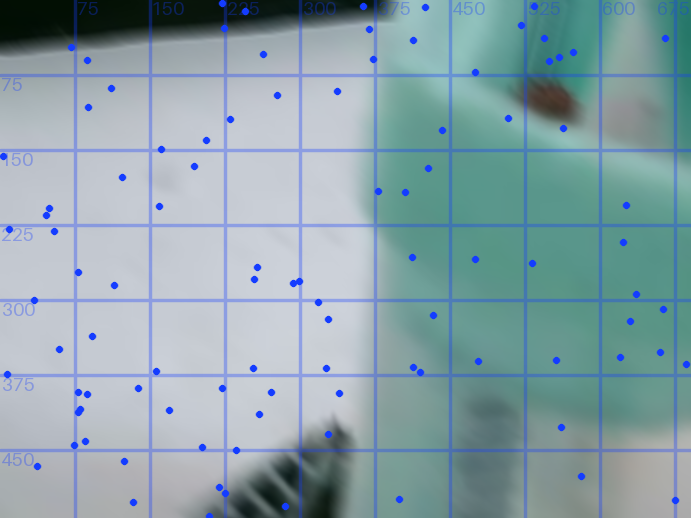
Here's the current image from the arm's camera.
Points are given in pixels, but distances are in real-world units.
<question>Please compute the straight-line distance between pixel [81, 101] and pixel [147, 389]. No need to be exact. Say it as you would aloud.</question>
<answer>nineteen centimetres</answer>
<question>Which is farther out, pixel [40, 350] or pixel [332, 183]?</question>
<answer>pixel [332, 183]</answer>
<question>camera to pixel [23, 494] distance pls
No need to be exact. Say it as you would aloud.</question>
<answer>twenty-nine centimetres</answer>
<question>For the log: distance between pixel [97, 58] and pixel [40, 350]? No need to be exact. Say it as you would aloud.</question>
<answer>twenty centimetres</answer>
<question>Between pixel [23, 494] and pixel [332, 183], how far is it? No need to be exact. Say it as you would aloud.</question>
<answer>eighteen centimetres</answer>
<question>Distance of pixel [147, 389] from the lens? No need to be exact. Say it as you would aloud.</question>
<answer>thirty-three centimetres</answer>
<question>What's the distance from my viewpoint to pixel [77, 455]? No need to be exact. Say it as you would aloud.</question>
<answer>thirty-one centimetres</answer>
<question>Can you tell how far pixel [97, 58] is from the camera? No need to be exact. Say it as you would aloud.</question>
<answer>forty-eight centimetres</answer>
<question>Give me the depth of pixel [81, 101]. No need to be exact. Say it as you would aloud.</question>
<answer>forty-five centimetres</answer>
